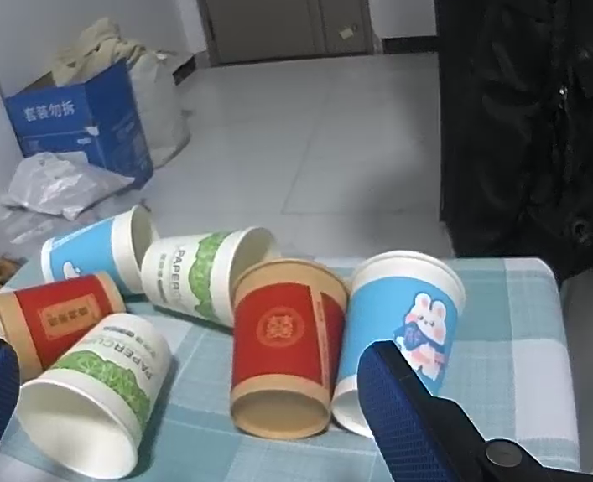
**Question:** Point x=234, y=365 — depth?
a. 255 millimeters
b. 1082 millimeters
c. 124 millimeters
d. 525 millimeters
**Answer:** a. 255 millimeters

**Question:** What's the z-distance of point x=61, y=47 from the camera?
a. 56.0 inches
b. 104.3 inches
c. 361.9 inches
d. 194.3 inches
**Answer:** a. 56.0 inches

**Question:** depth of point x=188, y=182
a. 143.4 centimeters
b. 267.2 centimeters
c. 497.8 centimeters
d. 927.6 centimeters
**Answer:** a. 143.4 centimeters

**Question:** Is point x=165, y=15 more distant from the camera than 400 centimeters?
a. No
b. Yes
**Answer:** a. No

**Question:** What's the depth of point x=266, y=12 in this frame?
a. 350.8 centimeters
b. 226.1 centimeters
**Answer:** b. 226.1 centimeters

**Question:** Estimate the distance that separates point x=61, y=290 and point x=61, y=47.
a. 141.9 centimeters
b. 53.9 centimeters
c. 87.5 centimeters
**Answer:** a. 141.9 centimeters

